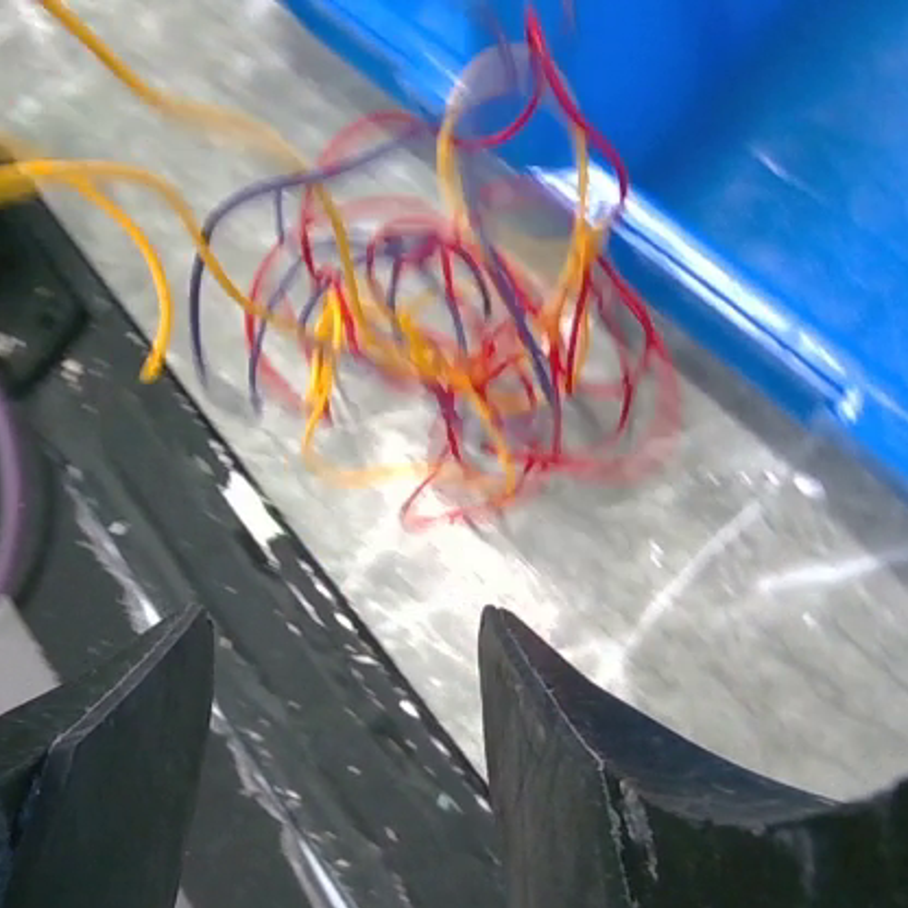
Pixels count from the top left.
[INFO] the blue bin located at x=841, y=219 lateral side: Right.
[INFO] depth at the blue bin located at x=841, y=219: 0.245 m.
